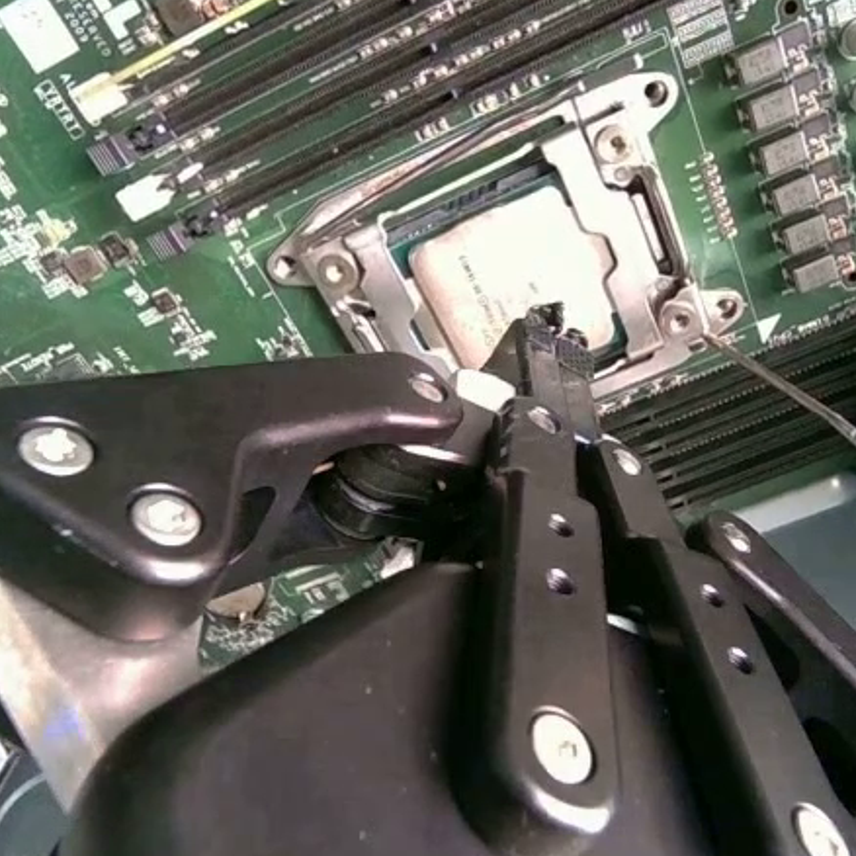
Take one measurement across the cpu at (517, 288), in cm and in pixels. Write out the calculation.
True size ≈ 4.4 cm
Edges: (437, 322), (609, 251)
Size in pixels = √((609 - 437)² + (322 - 251)²) = 186 px
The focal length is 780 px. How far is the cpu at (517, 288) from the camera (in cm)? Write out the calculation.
Depth = focal length · true size / size in pixels = 780 · 4.4 / 186 = 18.5 cm
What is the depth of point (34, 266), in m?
0.186
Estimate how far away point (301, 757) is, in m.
0.062
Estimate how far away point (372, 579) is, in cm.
23.4
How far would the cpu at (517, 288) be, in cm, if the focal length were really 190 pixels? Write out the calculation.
Depth = focal length · true size / size in pixels = 190 · 4.4 / 186 = 4.5 cm
